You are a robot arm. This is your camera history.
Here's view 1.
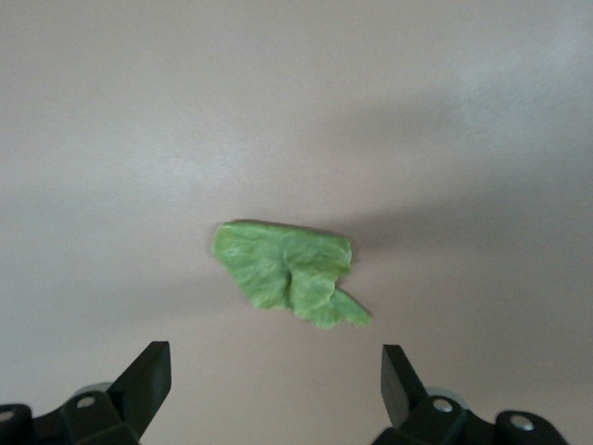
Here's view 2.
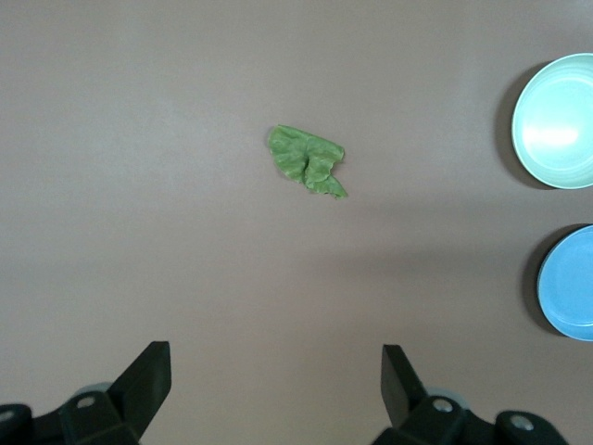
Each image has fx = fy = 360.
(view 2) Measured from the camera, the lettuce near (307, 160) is 561 millimeters away.
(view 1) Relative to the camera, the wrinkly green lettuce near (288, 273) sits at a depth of 308 millimeters.
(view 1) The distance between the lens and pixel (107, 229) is 315 millimeters.
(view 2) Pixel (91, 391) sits 112 millimeters from the camera.
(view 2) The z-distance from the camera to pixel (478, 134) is 564 millimeters.
